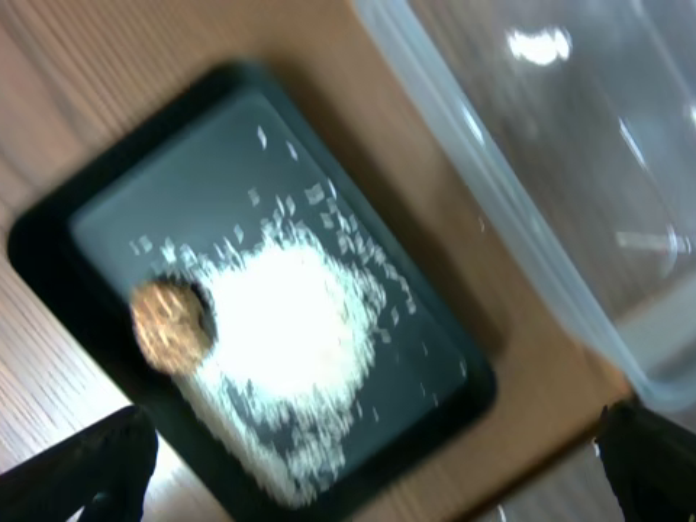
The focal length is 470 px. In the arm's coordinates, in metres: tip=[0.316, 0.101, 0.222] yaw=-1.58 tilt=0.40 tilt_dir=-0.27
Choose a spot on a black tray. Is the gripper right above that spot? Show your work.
Black tray: at (164, 187)
Spot straight below the gripper: (342, 286)
Error right in the picture ≈ -0.118 m
Error up in the picture ≈ 0.065 m
Picture right, in the arm's axes = (cos(yaw), sin(yaw)) = (cos(-1.58), sin(-1.58)) = (-0.009, -1.000)
Picture up, in the arm's axes = (-sin(yaw), cos(yaw)) = (1.000, -0.009)
Move = error right × picture right + error up × picture up = -0.118 × (-0.009, -1.000) + 0.065 × (1.000, -0.009) = (0.066, 0.117) m
Goal = tip + move = (0.316, 0.101) + (0.066, 0.117) = (0.382, 0.218) m
Distance to move = √(0.066² + 0.117²) = 0.134 m
Lined up (within 0.02 m)? 0.134 ≥ 0.02, so no
